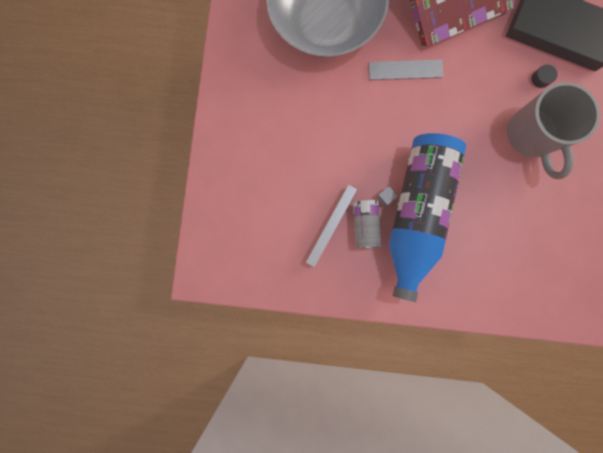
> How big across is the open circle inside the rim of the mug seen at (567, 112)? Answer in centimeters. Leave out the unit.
7
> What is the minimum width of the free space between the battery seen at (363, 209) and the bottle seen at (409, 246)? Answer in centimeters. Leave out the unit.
1
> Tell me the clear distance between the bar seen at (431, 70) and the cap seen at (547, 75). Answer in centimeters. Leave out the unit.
13
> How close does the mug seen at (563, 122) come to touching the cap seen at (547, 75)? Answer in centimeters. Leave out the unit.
3
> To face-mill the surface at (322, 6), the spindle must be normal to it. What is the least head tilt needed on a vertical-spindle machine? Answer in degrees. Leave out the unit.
0
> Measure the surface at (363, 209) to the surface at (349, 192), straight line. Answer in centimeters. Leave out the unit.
3
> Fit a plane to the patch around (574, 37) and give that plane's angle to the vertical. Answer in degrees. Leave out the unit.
90
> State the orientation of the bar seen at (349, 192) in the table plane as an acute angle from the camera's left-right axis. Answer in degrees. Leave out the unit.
61
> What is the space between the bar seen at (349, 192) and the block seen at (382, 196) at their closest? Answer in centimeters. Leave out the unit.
3
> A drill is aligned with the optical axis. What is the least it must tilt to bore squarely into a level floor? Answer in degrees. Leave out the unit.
5
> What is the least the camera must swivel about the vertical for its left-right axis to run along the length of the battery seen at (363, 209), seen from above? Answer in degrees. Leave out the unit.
87
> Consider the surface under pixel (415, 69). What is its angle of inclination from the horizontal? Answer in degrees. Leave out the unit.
0
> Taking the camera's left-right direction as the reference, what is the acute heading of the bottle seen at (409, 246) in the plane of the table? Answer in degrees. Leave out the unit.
76
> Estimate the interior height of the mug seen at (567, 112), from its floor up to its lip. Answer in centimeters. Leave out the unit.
6
